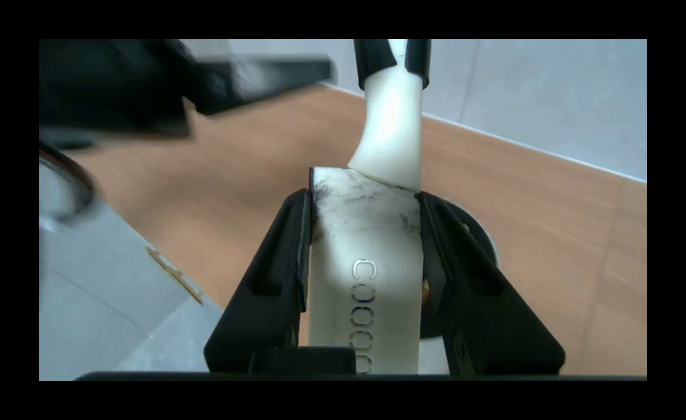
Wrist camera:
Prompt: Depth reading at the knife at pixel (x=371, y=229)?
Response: Approximately 11.8 cm

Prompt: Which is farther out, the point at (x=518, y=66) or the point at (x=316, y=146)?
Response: The point at (x=316, y=146)

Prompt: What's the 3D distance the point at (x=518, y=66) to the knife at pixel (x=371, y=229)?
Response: Approximately 61.8 cm

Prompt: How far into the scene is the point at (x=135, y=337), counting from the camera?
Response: Approximately 116.7 cm

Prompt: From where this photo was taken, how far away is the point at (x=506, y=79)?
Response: Approximately 59.9 cm

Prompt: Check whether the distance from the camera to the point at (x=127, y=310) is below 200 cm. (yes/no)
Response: Yes

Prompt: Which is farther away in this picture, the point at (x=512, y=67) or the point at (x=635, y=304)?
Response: The point at (x=512, y=67)

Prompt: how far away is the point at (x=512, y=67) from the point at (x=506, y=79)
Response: Approximately 2.5 cm

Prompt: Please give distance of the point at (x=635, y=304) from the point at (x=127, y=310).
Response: Approximately 136.4 cm

